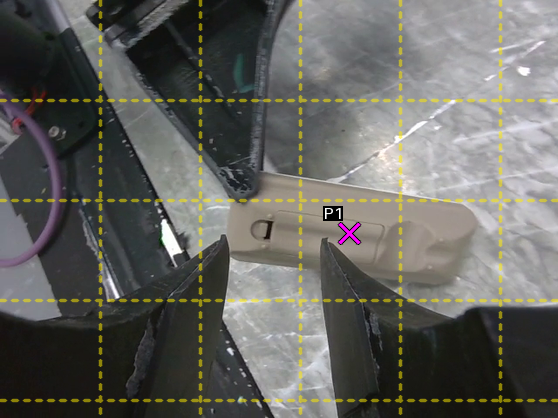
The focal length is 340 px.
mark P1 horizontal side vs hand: right
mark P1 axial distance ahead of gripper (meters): 0.020
